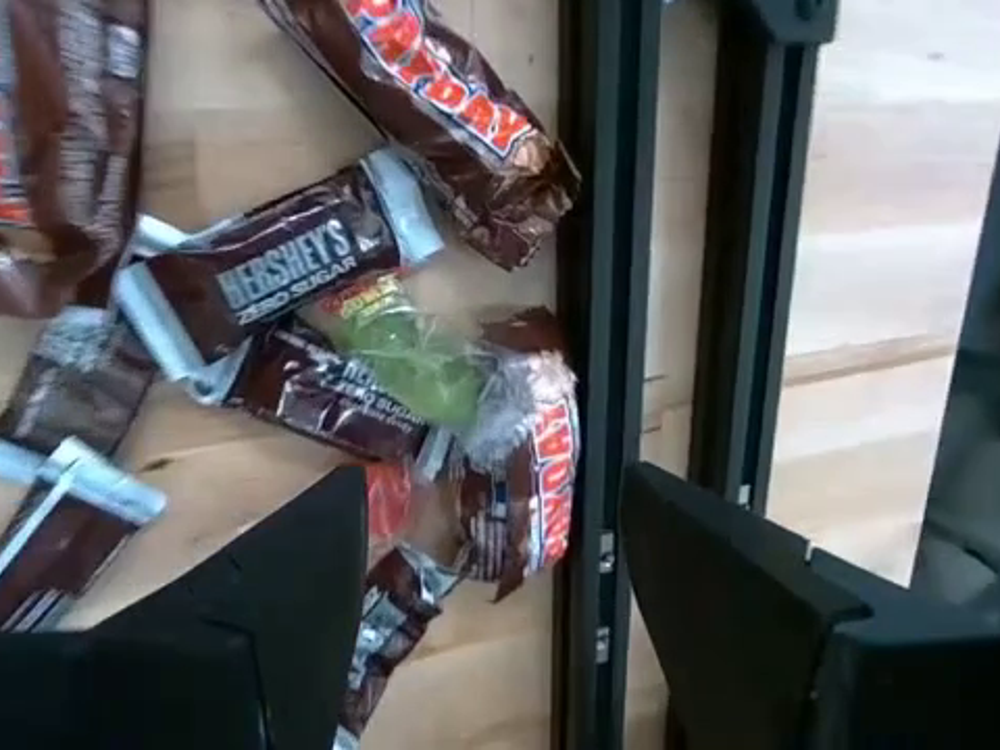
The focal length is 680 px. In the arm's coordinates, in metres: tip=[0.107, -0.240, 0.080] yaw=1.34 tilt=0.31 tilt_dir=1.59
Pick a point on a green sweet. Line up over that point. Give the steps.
Green sweet: pixel (411, 365)
Going straight down, the gripper lands at: (394, 366)
Error right in the picture: about 0.004 m
Error up in the picture: about 0.000 m
Picture right, in the arm's axes = (cos(yaw), sin(yaw)) = (cos(1.34), sin(1.34)) = (0.229, 0.973)
Picture up, in the arm's axes = (-sin(yaw), cos(yaw)) = (-0.973, 0.229)
Move = error right * picture right + error up * picture up = 0.004 * (0.229, 0.973) + 0.000 * (-0.973, 0.229) = (0.001, 0.004) m
Goal = tip + move = (0.107, -0.240) + (0.001, 0.004) = (0.108, -0.236) m
Distance to move = sqrt(0.001^2 + 0.004^2) = 0.004 m
Lined up to begin with (within 0.02 m)? 0.004 < 0.02, so yes
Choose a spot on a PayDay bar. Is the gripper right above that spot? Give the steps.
PayDay bar: pixel (432, 88)
Going straight down, the gripper lands at: (394, 366)
Error right in the picture: about 0.010 m
Error up in the picture: about 0.069 m
Picture right, in the arm's axes = (cos(yaw), sin(yaw)) = (cos(1.34), sin(1.34)) = (0.229, 0.973)
Picture up, in the arm's axes = (-sin(yaw), cos(yaw)) = (-0.973, 0.229)
Move = error right * picture right + error up * picture up = 0.010 * (0.229, 0.973) + 0.069 * (-0.973, 0.229) = (-0.065, 0.026) m
Goal = tip + move = (0.107, -0.240) + (-0.065, 0.026) = (0.042, -0.214) m
Distance to move = sqrt((-0.065)^2 + 0.026^2) = 0.070 m
Lined up (within 0.02 m)? 0.070 >= 0.02, so no
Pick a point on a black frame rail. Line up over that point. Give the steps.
Black frame rail: pixel (596, 313)
Going straight down, the gripper lands at: (394, 366)
Error right in the picture: about 0.060 m
Error up in the picture: about 0.011 m
Picture right, in the arm's axes = (cos(yaw), sin(yaw)) = (cos(1.34), sin(1.34)) = (0.229, 0.973)
Picture up, in the arm's axes = (-sin(yaw), cos(yaw)) = (-0.973, 0.229)
Move = error right * picture right + error up * picture up = 0.060 * (0.229, 0.973) + 0.011 * (-0.973, 0.229) = (0.003, 0.061) m
Goal = tip + move = (0.107, -0.240) + (0.003, 0.061) = (0.110, -0.179) m
Distance to move = sqrt(0.003^2 + 0.061^2) = 0.061 m
Lined up to begin with (within 0.02 m)? 0.061 >= 0.02, so no
